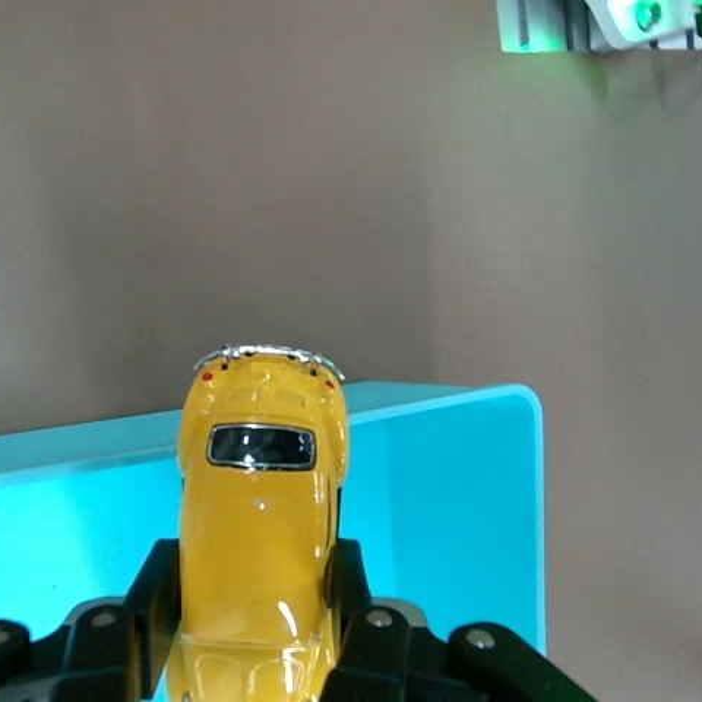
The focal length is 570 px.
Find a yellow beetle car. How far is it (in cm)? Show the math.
Position in the image: (265, 417)
Edges: (180, 521), (336, 529)
Size in the image = √((336 − 180)² + (529 − 521)²) = 156 px
Physical size ≈ 4.0 cm
Distance = focal length × physical size / size in the image = 570 × 4.0 / 156 = 14.6 cm
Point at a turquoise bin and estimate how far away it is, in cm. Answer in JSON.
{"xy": [18, 527], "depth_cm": 24.0}
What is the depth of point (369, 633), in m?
0.11
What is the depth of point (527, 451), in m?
0.23
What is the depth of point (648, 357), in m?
0.39
